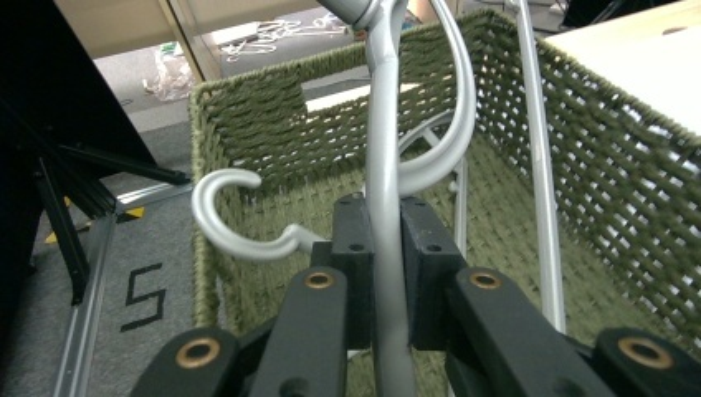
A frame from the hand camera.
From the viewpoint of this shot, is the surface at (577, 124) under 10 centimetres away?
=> no
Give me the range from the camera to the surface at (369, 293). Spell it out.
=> eight centimetres
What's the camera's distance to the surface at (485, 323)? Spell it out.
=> six centimetres
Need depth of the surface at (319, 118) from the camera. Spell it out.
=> thirty-one centimetres
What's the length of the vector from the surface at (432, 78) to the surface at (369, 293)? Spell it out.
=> twenty-nine centimetres
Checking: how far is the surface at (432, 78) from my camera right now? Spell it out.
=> thirty-three centimetres
